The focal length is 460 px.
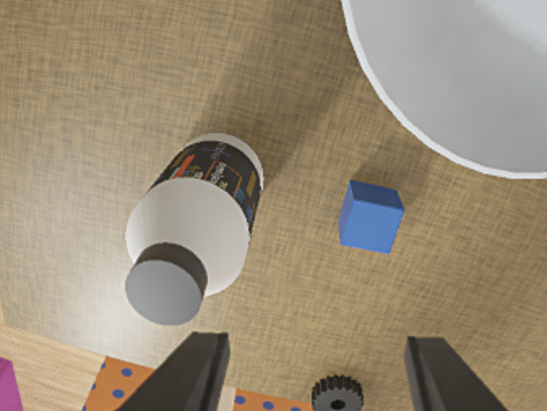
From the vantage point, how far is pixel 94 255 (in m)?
0.30

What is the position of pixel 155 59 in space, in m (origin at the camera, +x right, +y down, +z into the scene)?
(-0.067, -0.083, 0.244)

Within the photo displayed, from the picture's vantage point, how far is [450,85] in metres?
0.22

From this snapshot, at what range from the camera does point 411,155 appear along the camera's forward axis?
0.842 ft

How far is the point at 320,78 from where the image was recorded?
0.24 meters

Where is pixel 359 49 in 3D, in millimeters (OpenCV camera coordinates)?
(34, -64, 177)

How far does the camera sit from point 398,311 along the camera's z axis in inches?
11.95

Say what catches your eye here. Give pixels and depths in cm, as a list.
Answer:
- cube (369,216): 24.3 cm
- bottle (192,228): 17.7 cm
- gear (336,390): 32.1 cm

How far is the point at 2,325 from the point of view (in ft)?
4.03

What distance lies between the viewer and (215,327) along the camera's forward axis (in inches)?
12.61

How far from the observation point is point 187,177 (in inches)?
7.73
